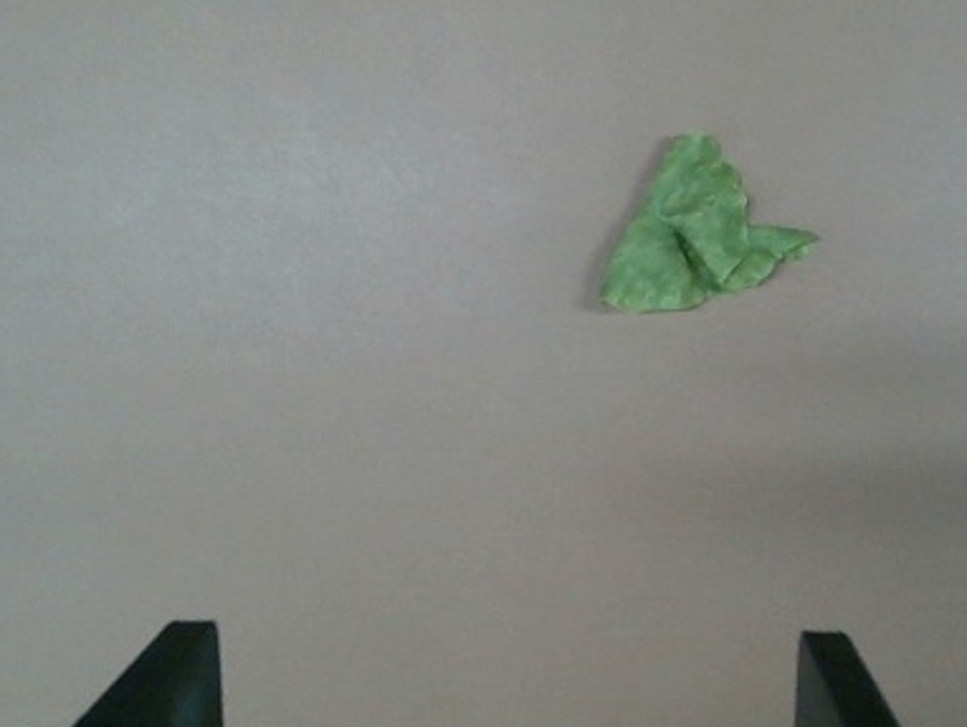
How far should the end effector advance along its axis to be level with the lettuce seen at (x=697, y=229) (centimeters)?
42 cm.
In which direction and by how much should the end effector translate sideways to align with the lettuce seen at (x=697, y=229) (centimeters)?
8 cm to the right.
